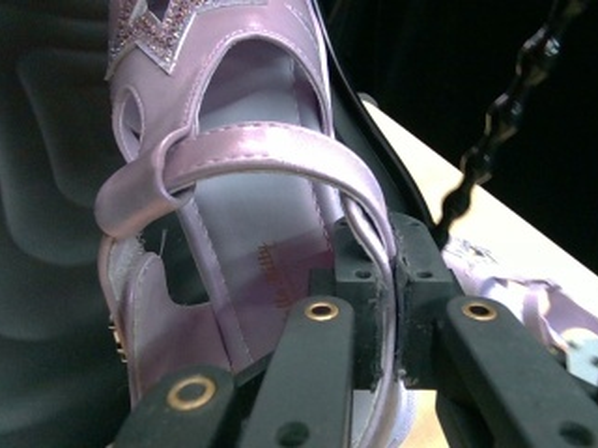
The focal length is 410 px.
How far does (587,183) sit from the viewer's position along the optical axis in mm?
919

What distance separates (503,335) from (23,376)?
181 mm

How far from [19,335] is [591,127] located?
3.639ft

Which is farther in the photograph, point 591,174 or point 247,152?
point 591,174

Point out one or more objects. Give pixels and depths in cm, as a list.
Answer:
- ankle strap [247,155]: 7.6 cm

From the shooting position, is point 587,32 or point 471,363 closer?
point 471,363

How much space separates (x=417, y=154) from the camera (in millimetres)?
548

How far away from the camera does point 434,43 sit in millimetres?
1147

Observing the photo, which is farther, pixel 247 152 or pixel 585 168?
pixel 585 168

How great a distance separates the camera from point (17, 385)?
16.8 cm

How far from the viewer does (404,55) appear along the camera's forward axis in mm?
1261

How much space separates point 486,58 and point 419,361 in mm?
1127

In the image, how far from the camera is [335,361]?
0.200 feet

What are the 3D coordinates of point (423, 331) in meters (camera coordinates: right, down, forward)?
(0.026, 0.022, 0.081)

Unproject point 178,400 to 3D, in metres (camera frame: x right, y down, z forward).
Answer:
(-0.017, 0.025, 0.058)

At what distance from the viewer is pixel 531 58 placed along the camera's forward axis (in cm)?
17.3

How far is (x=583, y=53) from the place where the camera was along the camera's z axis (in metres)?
0.870

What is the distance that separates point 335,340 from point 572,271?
464mm
